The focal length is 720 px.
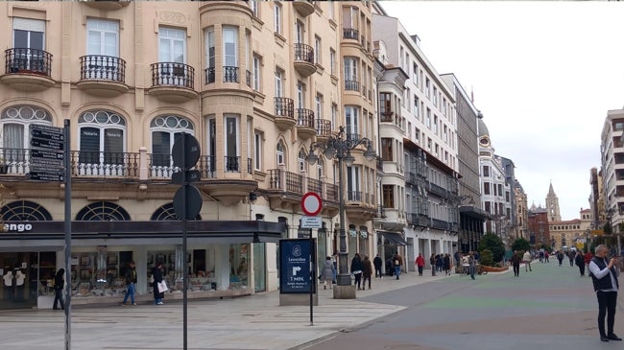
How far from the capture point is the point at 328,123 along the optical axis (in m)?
40.3

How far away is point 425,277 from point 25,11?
3101 centimetres

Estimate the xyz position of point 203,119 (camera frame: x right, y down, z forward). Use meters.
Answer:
(-4.52, -2.31, 29.81)

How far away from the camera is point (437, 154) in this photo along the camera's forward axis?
76.4 m

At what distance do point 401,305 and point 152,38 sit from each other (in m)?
14.8

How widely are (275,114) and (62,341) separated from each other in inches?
821

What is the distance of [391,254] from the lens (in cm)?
5738

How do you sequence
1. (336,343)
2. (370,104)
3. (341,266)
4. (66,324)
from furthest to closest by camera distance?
(370,104)
(341,266)
(336,343)
(66,324)

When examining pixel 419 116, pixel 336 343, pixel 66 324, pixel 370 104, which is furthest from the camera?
pixel 419 116

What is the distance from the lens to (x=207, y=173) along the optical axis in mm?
29328

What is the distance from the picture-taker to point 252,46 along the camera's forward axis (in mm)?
32094

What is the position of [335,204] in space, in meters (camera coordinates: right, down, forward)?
(1.32, 1.67, 40.31)

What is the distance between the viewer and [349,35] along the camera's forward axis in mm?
45531

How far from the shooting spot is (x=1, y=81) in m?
26.4

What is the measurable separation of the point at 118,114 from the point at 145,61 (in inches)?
95.2

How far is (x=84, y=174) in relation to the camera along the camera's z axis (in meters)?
27.2

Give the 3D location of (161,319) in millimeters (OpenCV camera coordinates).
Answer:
(-4233, 4084, 20234)

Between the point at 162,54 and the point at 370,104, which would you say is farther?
the point at 370,104

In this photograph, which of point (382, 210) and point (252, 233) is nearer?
point (252, 233)

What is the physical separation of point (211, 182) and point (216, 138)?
190cm

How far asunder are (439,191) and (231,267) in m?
46.0

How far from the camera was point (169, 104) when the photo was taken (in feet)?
96.5

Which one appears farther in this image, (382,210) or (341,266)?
(382,210)
